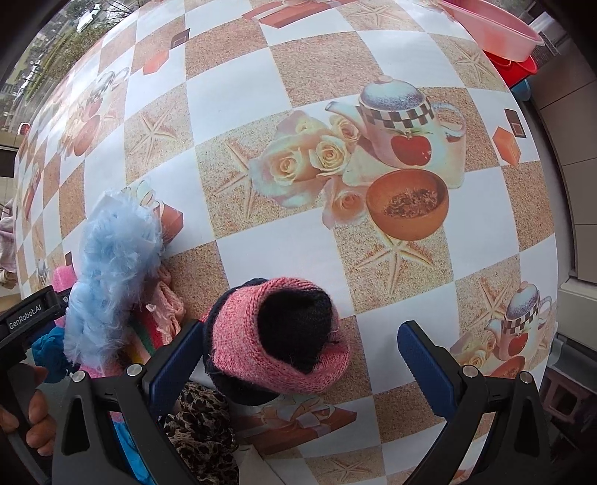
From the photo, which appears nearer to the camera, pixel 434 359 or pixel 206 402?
pixel 434 359

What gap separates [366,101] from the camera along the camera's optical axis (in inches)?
4.44

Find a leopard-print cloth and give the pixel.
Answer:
(201,432)

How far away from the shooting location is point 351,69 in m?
0.111

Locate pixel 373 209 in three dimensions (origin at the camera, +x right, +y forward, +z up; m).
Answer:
(0.040, 0.119, 0.025)

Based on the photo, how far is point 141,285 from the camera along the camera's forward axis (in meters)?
0.110

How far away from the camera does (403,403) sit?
0.416ft

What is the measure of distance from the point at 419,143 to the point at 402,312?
10.1 cm

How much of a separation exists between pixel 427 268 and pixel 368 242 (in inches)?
1.54

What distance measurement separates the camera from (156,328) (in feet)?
0.408

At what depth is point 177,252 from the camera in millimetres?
131

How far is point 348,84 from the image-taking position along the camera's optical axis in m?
0.112

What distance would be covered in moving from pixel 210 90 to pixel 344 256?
143mm

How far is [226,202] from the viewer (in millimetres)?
126

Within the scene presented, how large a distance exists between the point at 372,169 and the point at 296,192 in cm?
4.4

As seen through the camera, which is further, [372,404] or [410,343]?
[372,404]

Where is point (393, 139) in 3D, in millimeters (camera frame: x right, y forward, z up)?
(54, 114, 67)

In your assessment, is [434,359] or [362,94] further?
[362,94]
